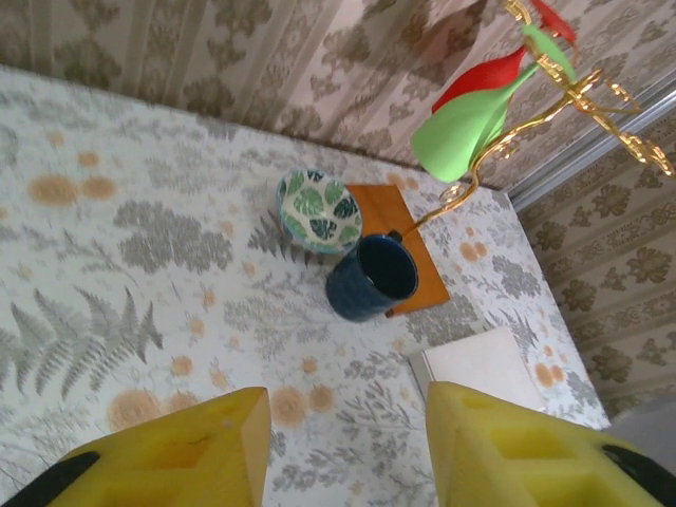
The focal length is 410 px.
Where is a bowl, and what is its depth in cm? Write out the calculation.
Position in the image: (318, 210)
Edges: (278, 211), (360, 211)
Size in pixels = 360 − 278 = 82 px
True size ≈ 10.9 cm
Distance = focal length × true size / size in pixels = 410 × 10.9 / 82 = 54.5 cm
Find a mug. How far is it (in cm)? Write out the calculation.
Position in the image: (355, 290)
Edges: (328, 299), (410, 255)
Size in pixels = √((410 − 328)² + (299 − 255)²) = 93 px
True size ≈ 11.7 cm
Distance = focal length × true size / size in pixels = 410 × 11.7 / 93 = 51.6 cm
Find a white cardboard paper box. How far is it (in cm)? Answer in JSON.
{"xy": [484, 361], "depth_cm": 57.6}
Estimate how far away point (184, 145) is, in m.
0.527
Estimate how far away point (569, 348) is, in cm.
76.1
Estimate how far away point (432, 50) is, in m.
0.567
